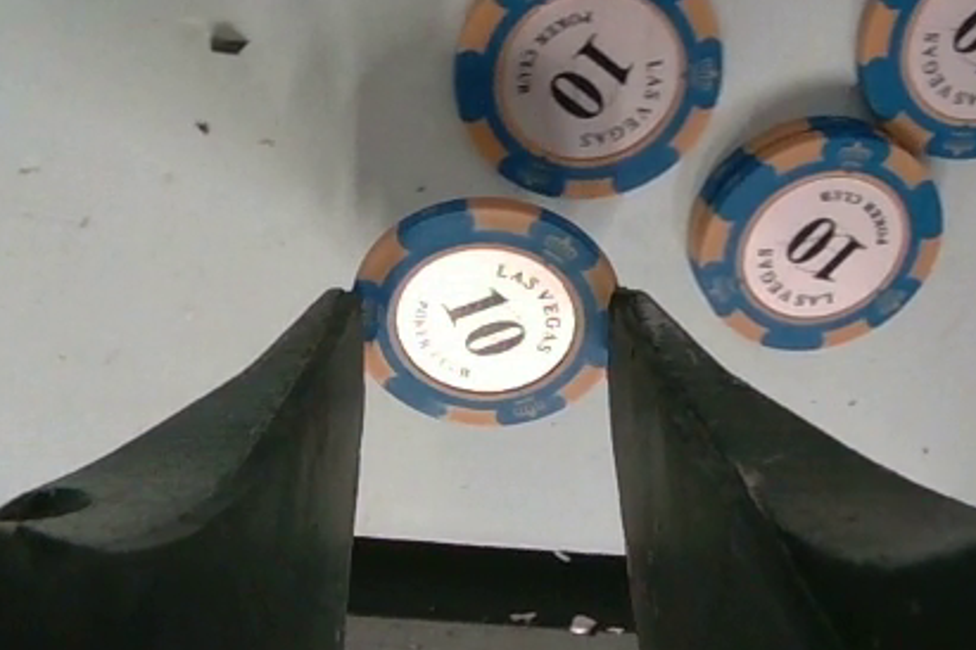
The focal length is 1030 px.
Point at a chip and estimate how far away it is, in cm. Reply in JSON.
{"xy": [592, 34], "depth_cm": 14.7}
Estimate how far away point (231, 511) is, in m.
0.072
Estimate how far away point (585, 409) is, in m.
0.183
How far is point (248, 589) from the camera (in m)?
0.071
